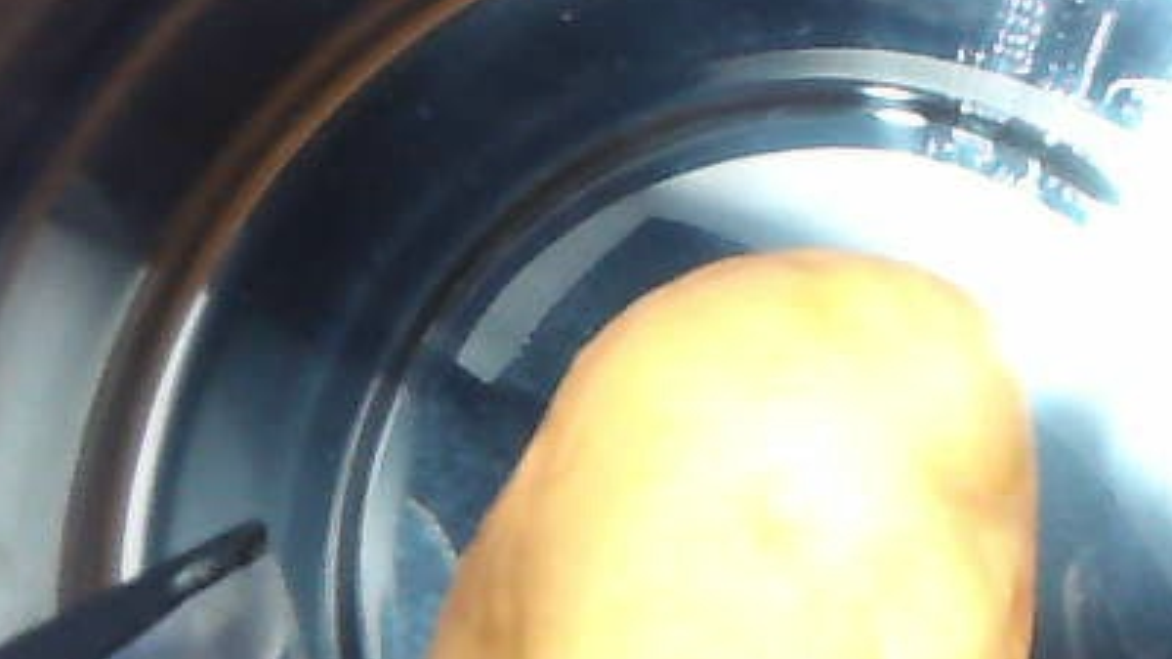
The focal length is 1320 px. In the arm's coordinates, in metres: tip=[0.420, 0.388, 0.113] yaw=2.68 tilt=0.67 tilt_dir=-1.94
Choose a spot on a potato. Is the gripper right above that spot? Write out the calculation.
Potato: at (736, 616)
Where the gripper would land: (743, 558)
Gap right in the picture ≈ 0.001 m
Gap up in the picture ≈ -0.007 m
Picture right, in the arm's axes = (cos(yaw), sin(yaw)) = (cos(2.68), sin(2.68)) = (-0.895, 0.445)
Picture up, in the arm's axes = (-sin(yaw), cos(yaw)) = (-0.445, -0.895)
Move = gap right * picture right + gap up * picture up = 0.001 * (-0.895, 0.445) + (-0.007) * (-0.445, -0.895) = (0.002, 0.007) m
Goal = tip + move = (0.420, 0.388) + (0.002, 0.007) = (0.422, 0.395) m
Length of the move = sqrt(0.002^2 + 0.007^2) = 0.007 m
Lined up (within 0.02 m)? 0.007 < 0.02, so yes
